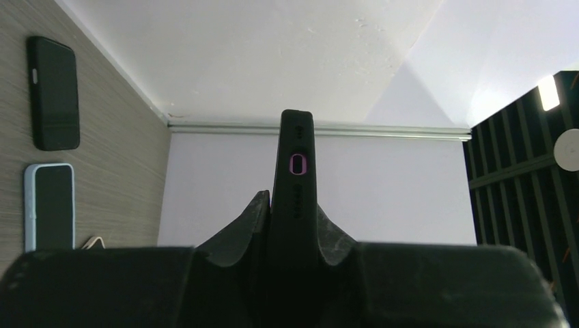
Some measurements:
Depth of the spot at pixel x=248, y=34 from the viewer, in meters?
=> Around 0.530 meters.
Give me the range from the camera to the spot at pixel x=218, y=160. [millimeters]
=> Somewhere near 907 millimeters.
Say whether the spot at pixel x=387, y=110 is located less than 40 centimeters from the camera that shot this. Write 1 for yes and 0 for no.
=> 0
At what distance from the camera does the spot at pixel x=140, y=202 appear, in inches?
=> Approximately 27.5 inches.
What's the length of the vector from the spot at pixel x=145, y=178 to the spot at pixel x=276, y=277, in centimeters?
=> Somewhere around 72.9 centimeters.
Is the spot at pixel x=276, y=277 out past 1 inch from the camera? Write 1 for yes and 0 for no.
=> 1
